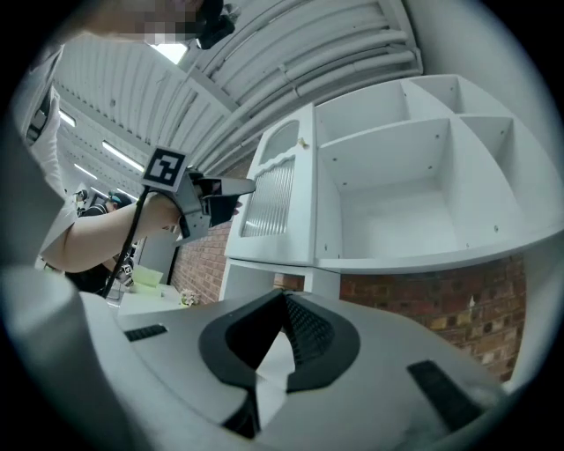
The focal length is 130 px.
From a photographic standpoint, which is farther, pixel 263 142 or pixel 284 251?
pixel 263 142

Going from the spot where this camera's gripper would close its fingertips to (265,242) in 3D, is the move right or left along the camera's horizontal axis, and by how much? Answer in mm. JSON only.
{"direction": "left", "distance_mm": 34}

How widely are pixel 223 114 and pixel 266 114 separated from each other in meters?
0.58

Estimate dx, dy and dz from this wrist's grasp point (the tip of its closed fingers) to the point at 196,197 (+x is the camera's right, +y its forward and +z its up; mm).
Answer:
(-127, 77, 94)

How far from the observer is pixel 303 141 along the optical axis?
14.13 inches

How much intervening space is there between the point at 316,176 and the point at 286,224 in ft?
0.45

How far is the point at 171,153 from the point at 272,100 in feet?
5.31

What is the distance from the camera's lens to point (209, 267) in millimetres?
1052

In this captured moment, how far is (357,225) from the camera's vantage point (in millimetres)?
443

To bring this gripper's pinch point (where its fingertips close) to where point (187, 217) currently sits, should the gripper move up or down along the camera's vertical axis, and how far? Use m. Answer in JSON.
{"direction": "up", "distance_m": 0.064}

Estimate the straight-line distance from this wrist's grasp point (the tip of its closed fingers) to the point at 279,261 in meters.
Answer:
0.16

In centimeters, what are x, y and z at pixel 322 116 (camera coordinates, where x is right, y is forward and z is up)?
(17.7, 49.6, 48.9)

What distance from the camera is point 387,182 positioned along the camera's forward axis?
410mm

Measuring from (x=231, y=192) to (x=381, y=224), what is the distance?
462 mm

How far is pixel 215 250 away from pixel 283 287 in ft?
2.55

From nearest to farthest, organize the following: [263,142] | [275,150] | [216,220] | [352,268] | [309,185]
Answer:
[352,268]
[216,220]
[309,185]
[275,150]
[263,142]

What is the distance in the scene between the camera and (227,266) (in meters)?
0.39

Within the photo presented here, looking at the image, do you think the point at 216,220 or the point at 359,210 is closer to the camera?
the point at 216,220

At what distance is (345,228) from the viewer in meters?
0.46

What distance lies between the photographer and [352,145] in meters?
0.32

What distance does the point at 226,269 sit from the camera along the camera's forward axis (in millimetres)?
391

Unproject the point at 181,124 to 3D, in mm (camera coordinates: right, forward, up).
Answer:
(-1510, 1418, 1487)

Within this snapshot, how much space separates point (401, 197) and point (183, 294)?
5.087 feet

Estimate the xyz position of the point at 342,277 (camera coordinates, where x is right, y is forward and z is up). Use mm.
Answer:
(224, 459, -204)

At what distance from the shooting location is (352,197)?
0.49 metres

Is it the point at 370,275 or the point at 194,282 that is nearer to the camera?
the point at 370,275

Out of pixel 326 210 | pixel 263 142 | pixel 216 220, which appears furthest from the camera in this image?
pixel 263 142
